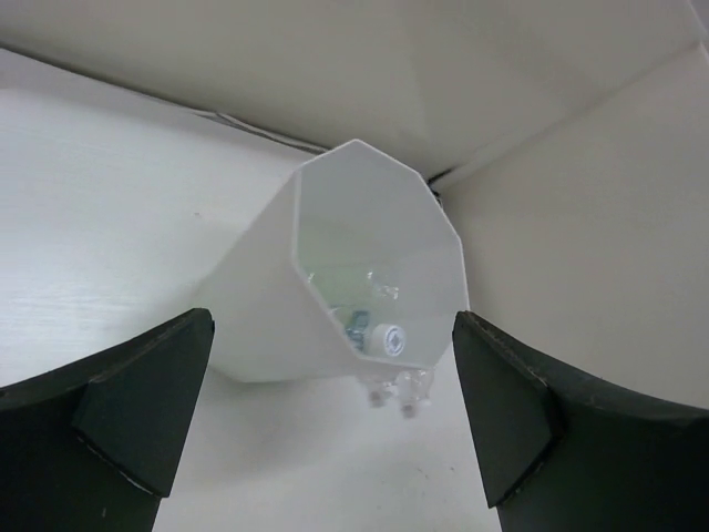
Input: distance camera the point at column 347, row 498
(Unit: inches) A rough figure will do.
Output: Close to 24 in.
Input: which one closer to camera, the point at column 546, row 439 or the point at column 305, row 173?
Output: The point at column 546, row 439, I think.
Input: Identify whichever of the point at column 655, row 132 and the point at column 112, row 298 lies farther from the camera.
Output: The point at column 655, row 132, by depth.
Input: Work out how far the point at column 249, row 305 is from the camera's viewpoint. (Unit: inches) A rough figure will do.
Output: Maybe 15 in.
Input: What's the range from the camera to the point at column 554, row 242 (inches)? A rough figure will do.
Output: Its depth is about 33 in.
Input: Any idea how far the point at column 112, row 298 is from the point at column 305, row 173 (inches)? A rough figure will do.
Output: Just about 11 in.
